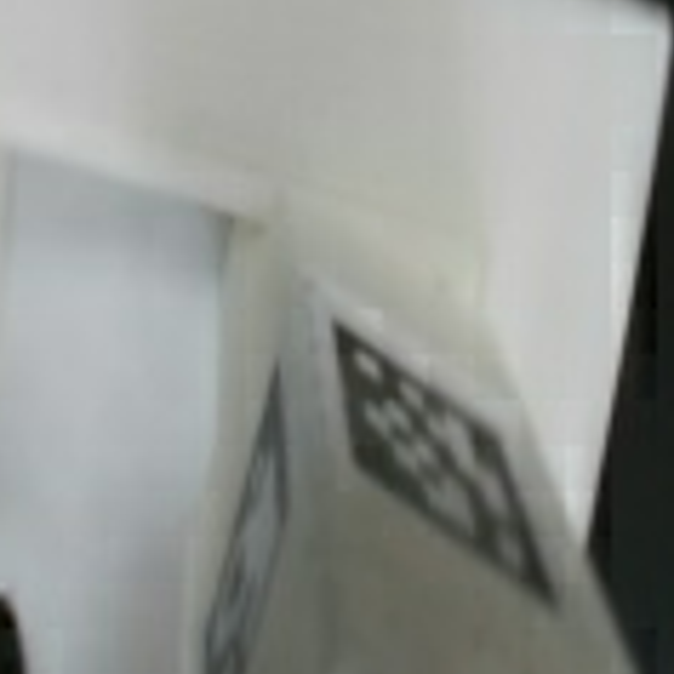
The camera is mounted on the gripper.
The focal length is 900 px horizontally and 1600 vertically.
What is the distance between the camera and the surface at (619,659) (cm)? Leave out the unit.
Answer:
8.1
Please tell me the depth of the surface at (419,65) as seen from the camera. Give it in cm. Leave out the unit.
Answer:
11.7
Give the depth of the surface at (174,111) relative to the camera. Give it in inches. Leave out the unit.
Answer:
4.5
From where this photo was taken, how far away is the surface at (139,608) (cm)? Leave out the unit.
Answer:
15.9
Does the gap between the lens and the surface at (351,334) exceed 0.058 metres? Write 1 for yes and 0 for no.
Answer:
1
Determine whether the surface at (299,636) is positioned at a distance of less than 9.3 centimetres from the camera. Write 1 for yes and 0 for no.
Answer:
1
